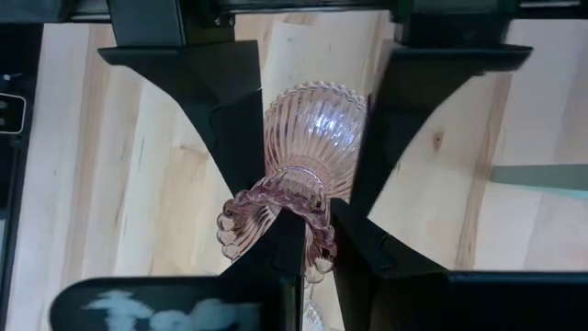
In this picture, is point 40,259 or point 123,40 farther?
point 40,259

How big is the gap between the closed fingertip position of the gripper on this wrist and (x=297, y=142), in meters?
0.037

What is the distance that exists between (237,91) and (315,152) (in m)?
0.043

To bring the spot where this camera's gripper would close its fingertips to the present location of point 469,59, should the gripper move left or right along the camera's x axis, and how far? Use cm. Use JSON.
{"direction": "right", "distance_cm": 2.9}

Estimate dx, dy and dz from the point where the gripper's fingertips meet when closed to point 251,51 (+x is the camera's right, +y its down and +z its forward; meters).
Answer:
(-0.027, -0.063, 0.008)

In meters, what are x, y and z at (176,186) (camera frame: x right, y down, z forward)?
(-0.123, 0.024, 0.318)

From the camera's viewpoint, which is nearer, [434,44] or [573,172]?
[434,44]

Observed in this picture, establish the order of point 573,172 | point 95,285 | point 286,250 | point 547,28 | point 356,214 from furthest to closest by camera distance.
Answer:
point 547,28 > point 573,172 > point 356,214 > point 286,250 > point 95,285

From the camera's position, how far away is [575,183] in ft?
0.545

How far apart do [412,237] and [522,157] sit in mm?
115

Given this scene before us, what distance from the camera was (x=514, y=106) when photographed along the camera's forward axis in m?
0.254

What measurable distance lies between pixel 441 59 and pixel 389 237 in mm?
44

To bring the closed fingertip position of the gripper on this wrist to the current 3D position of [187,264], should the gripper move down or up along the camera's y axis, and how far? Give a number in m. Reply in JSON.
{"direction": "down", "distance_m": 0.089}

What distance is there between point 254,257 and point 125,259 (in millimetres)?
335

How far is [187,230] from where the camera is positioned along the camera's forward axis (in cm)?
31.8

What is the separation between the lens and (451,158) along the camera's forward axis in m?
0.265

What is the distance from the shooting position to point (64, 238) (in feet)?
1.145

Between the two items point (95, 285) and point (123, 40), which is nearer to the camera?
point (95, 285)

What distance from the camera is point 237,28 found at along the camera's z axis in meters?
0.300

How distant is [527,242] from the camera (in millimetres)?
256

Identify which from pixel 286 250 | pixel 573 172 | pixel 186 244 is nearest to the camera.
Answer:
pixel 286 250

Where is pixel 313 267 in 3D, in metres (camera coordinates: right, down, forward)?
(0.007, 0.033, 0.095)

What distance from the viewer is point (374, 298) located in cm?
6.4

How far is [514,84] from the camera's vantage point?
253 millimetres

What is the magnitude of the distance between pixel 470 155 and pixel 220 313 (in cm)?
28.3

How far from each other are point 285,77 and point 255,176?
195mm

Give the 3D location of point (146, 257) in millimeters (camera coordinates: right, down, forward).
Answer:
(-161, 104, 328)
